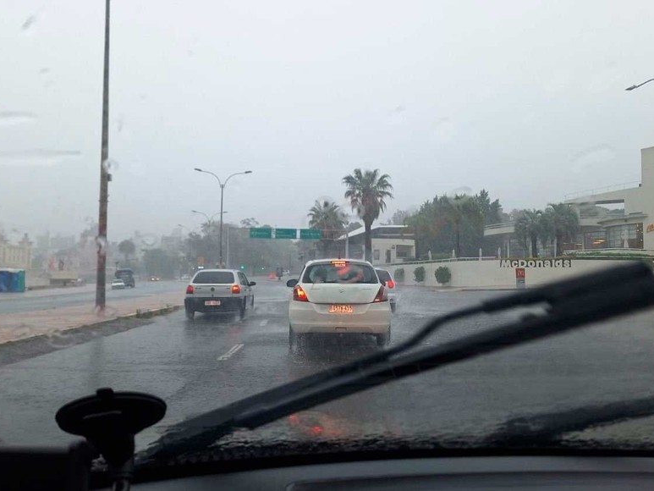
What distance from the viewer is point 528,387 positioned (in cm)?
543

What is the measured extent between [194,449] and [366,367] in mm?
1216

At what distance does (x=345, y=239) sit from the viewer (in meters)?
25.3

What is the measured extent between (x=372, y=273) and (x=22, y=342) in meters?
5.52

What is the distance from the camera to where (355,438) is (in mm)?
3940

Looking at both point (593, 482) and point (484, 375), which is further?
point (484, 375)

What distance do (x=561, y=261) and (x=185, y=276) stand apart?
42.8 metres

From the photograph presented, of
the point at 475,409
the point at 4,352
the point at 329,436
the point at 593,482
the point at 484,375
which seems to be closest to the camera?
the point at 593,482

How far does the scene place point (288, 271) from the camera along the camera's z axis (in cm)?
3653

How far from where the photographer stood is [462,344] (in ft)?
13.1

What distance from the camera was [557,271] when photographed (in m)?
5.81

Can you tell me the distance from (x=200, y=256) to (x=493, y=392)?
132 feet

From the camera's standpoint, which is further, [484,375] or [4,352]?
[4,352]

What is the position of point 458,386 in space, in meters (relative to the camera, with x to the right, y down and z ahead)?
(1.04, 1.11, 5.37)

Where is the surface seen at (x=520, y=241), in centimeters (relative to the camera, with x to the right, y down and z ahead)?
(294, -6, 1035)

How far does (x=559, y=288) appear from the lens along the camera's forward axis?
3811mm

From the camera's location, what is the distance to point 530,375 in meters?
5.96

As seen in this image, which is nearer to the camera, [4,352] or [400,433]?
[400,433]

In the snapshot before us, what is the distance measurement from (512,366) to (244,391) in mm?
2424

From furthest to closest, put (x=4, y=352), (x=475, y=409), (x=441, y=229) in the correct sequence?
(x=441, y=229)
(x=4, y=352)
(x=475, y=409)

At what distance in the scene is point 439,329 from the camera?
469 cm

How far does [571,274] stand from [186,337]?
9.54 metres

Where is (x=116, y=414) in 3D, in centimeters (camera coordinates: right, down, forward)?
(-85, 68, 277)
